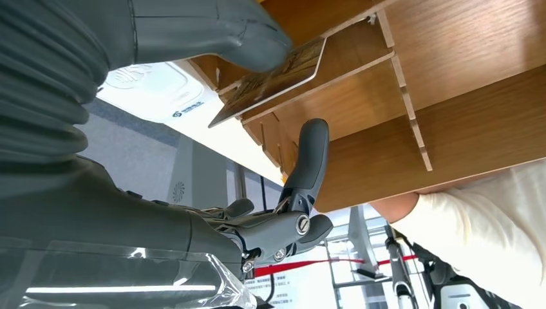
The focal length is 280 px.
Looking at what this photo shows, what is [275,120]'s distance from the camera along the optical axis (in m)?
0.20

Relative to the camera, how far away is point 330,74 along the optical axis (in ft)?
0.43

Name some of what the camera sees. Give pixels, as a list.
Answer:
- card (270, 80)

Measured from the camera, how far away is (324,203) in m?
0.20

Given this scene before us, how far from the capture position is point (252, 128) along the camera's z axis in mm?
168

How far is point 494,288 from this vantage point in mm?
446

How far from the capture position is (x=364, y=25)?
0.428 feet

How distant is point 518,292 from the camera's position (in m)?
0.43
